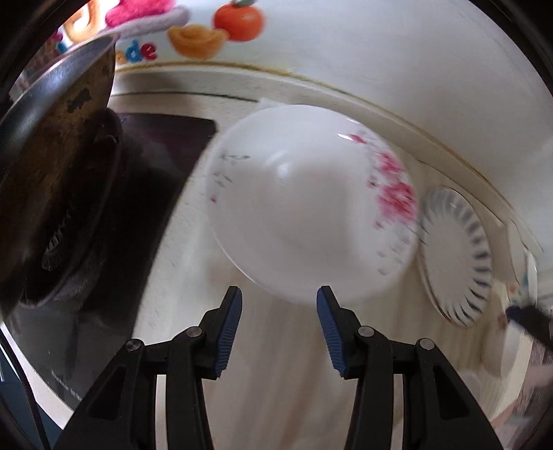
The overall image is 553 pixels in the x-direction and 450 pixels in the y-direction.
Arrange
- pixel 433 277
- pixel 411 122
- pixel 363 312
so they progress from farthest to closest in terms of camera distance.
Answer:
pixel 411 122, pixel 433 277, pixel 363 312

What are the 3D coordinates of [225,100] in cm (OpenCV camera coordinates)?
(-7.3, -18.7, 24.5)

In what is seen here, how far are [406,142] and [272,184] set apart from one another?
9.27 inches

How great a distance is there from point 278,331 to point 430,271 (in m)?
0.199

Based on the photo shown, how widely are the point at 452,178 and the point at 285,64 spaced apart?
1.100ft

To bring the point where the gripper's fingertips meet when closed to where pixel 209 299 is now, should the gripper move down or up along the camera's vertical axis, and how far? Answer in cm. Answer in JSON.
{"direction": "down", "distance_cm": 2.2}

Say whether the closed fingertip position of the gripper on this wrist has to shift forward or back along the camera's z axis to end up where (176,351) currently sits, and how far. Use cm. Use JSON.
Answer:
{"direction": "back", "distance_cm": 6.9}

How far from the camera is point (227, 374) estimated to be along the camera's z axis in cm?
15.4

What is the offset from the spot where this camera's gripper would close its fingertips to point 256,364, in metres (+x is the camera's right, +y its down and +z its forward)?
(-0.019, 0.080, 0.030)

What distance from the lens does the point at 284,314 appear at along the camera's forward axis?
0.178m

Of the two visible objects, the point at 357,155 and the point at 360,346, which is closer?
the point at 360,346

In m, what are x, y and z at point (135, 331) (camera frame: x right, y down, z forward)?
(-0.135, 0.092, 0.150)

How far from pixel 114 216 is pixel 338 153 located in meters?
0.261

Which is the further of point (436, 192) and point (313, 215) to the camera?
point (436, 192)

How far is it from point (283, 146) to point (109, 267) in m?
0.230

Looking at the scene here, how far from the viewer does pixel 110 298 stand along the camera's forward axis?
150 millimetres

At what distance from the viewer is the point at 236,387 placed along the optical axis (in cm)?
15.1

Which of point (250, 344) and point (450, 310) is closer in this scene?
point (250, 344)

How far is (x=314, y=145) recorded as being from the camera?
229 mm

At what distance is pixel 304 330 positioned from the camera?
0.175 metres

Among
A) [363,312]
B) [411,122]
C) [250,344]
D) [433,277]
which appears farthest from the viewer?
[411,122]

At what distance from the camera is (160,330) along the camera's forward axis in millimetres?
156

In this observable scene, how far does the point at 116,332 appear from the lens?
0.141m

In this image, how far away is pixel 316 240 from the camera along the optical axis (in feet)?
0.664

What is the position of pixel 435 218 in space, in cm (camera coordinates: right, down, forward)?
(22.1, -2.3, 23.7)

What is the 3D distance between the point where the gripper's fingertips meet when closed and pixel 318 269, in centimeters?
7.4

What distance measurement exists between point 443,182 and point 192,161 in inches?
14.61
